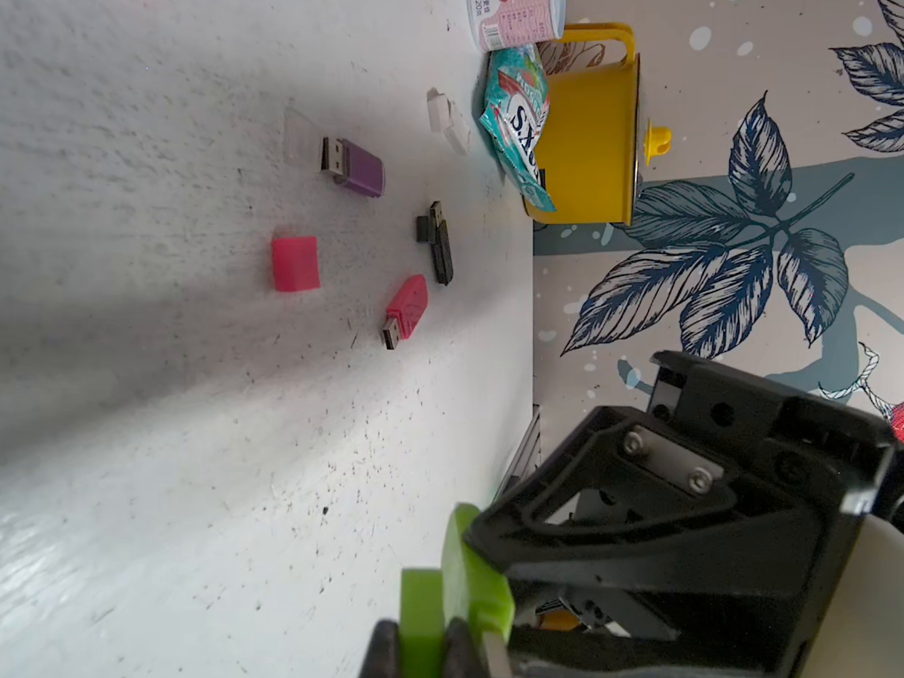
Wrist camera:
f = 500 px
If a marble started at the small pink plastic cap at pixel (294,251) and rolled straight toward the right edge of the photo, would it cross the photo's centre line?
yes
To centre the small pink plastic cap at pixel (294,251), which direction would be productive to pan, left or right?
left
